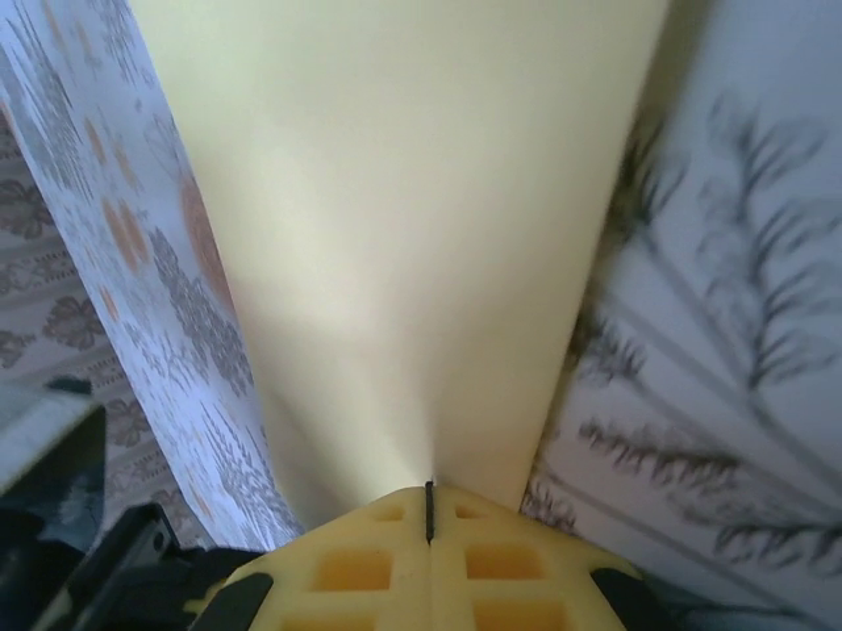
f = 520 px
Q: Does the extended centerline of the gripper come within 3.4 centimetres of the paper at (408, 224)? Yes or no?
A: No.
